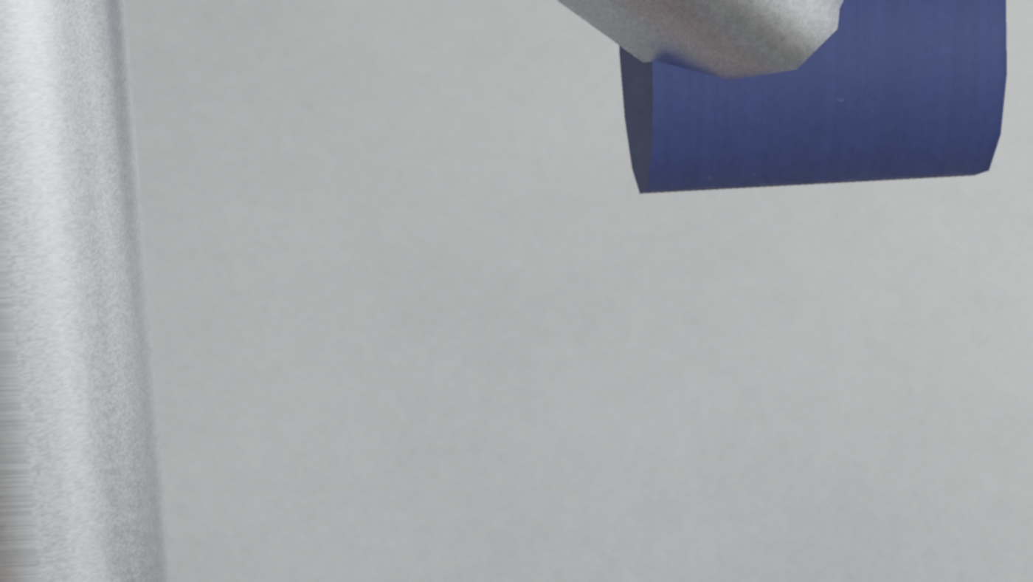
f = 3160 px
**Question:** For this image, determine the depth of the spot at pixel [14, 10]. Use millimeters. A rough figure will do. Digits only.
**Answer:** 446

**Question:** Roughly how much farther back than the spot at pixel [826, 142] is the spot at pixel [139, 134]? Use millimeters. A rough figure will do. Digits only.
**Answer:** 298

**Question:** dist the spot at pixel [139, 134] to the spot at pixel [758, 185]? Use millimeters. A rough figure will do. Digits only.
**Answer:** 320

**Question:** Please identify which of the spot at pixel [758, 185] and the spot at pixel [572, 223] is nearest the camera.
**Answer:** spot at pixel [758, 185]

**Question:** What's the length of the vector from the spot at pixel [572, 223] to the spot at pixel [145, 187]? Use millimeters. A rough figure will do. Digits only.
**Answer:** 117

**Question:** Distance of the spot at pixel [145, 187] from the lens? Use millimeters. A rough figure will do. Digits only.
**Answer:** 862

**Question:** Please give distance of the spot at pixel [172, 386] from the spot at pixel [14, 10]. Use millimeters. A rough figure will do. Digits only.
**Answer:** 376

